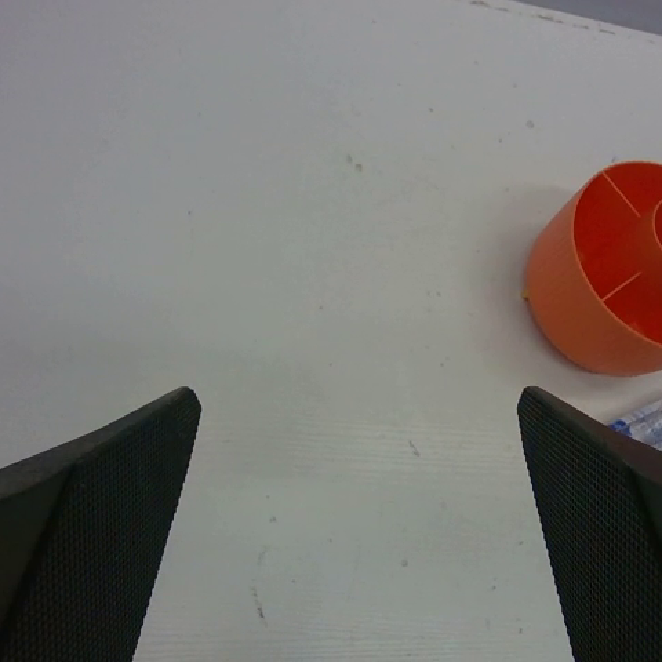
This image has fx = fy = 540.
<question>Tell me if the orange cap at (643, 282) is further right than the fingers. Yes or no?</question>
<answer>Yes</answer>
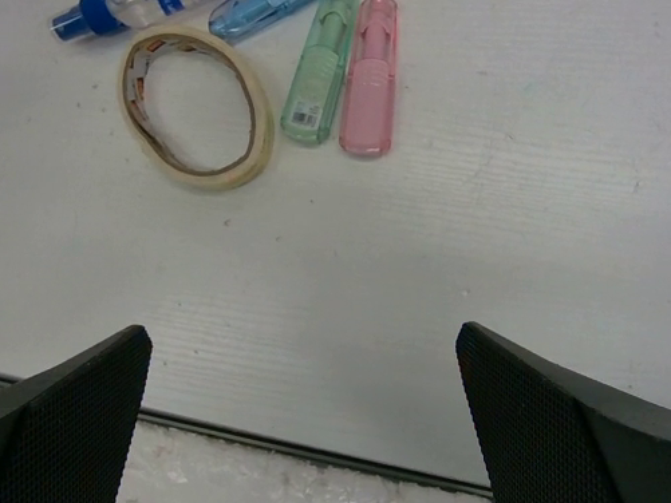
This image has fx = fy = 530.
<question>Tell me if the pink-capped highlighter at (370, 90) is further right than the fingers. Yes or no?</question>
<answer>Yes</answer>
